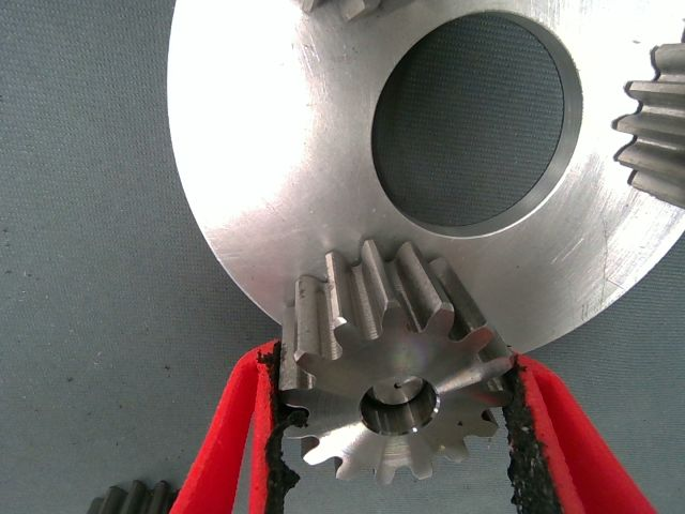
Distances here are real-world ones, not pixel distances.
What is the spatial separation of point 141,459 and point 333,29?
0.138 meters

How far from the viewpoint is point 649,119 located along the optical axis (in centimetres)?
9.3

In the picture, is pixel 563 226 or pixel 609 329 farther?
pixel 609 329

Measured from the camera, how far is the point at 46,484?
5.24 inches

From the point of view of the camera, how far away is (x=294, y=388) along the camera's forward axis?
0.258 feet

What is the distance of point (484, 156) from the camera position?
0.342 ft

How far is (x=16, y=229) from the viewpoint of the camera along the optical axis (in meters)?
0.096

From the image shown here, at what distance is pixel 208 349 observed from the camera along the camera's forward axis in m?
0.119

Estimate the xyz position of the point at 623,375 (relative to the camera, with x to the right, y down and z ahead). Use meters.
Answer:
(0.097, 0.040, 0.146)

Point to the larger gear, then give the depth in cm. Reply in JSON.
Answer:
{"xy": [390, 359], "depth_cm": 7.8}

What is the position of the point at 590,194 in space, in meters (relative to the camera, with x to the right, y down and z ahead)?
(0.059, -0.017, 0.101)

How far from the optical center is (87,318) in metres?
0.109

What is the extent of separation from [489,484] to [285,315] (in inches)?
4.76

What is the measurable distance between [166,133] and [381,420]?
0.078 m

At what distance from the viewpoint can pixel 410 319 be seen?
0.260 ft

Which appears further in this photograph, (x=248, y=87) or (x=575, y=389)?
(x=575, y=389)
